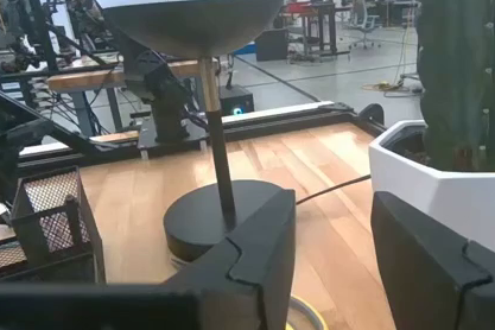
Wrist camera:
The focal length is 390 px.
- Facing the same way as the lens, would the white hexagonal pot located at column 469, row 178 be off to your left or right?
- right
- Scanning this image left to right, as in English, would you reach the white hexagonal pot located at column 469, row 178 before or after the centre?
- after
